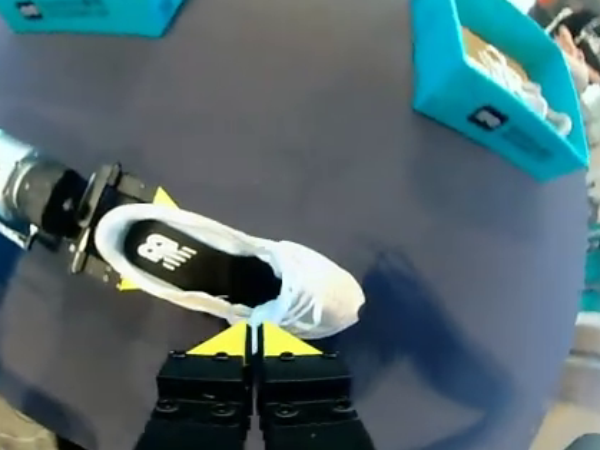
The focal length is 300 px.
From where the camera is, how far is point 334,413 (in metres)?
0.071

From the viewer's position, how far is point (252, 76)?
38.0cm

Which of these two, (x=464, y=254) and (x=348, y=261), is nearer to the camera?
(x=348, y=261)

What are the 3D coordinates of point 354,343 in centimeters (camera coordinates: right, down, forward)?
(7.5, 15.5, 37.3)

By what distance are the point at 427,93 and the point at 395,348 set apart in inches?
14.34

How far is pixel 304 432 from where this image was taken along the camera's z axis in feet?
0.209

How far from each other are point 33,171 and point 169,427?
288mm

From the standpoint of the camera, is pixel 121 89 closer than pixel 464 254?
Yes

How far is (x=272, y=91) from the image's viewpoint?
1.258ft

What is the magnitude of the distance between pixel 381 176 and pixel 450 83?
166 millimetres

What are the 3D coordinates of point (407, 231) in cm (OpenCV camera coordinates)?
(15.1, 1.0, 40.3)

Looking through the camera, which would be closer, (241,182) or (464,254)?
(241,182)

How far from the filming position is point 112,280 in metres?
0.270

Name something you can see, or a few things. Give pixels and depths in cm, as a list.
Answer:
- white logo (162, 251): 29.6 cm

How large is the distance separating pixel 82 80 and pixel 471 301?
69.6 cm

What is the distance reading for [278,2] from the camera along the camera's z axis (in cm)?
40.5

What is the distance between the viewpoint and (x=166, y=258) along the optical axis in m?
0.297

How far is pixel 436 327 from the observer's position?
1.317 ft
